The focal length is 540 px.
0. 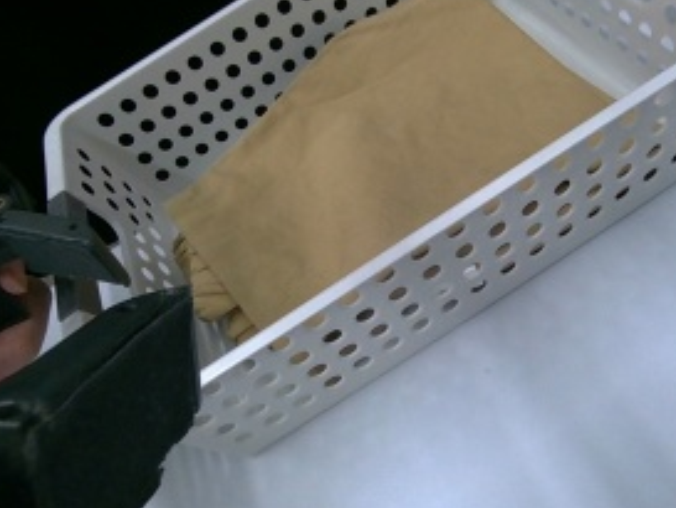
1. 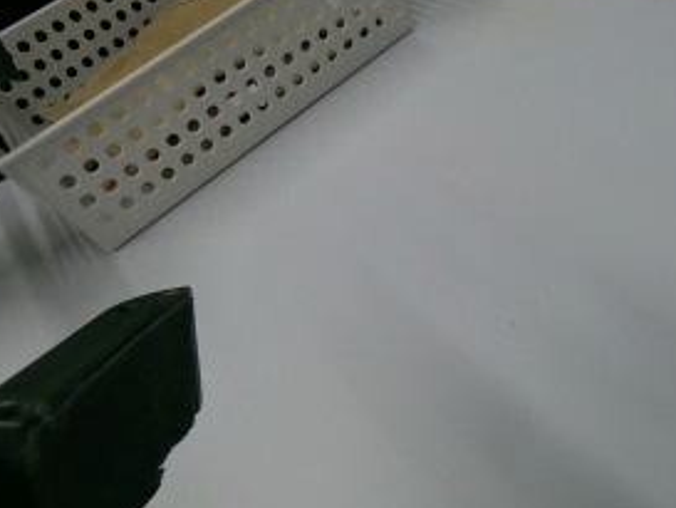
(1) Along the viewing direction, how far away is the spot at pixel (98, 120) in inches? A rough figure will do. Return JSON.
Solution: {"value_in": 12}
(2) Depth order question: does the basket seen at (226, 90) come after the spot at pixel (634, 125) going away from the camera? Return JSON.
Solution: {"value": true}
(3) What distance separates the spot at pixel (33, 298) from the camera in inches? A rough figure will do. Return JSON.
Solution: {"value_in": 14}
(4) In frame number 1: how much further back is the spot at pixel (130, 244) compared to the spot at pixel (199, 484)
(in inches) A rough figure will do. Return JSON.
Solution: {"value_in": 5}
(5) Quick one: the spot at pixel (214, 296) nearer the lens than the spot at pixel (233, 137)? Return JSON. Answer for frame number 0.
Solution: {"value": true}
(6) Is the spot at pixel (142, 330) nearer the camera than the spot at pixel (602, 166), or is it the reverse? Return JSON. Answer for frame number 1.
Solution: {"value": "spot at pixel (142, 330)"}
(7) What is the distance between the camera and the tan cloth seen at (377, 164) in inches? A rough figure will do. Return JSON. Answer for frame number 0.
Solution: {"value_in": 11}
